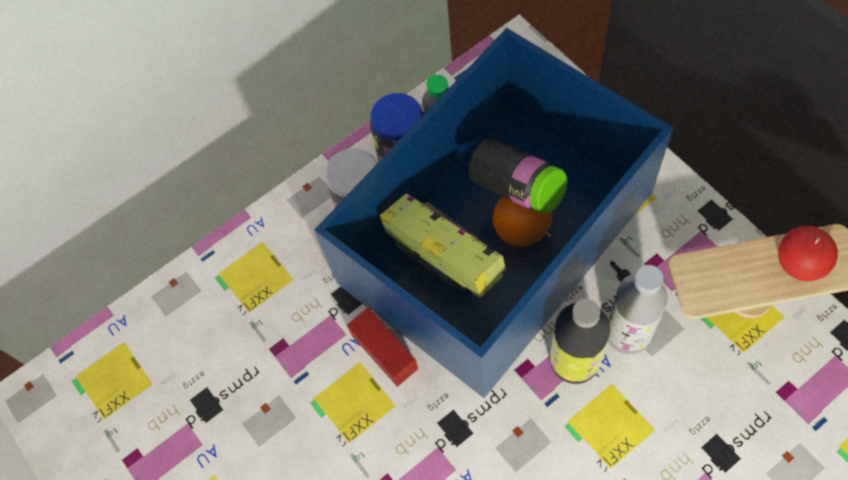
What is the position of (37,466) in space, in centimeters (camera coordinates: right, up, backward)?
(-50.1, -29.4, -117.1)

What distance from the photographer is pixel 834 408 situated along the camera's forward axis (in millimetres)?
1125

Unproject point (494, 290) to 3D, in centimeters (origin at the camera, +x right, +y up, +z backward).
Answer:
(9.5, -6.8, -122.4)

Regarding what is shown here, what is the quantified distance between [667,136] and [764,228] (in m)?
0.66

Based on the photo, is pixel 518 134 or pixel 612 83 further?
pixel 612 83

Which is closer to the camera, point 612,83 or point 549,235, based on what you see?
point 549,235

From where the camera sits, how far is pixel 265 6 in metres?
1.35

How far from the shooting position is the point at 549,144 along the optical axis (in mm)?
1314

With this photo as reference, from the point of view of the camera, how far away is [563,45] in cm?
237.7

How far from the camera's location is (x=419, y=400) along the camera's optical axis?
1170mm

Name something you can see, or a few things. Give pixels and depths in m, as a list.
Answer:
- jar (517, 175): 1.135 m
- block (382, 347): 1.159 m

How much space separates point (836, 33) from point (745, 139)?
1.127ft

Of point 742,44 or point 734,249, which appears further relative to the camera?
point 742,44

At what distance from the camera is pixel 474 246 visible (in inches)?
43.20

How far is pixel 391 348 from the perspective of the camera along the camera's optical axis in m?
1.16

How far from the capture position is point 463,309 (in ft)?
3.99

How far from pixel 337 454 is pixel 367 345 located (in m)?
0.14

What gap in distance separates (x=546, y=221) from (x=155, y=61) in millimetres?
595
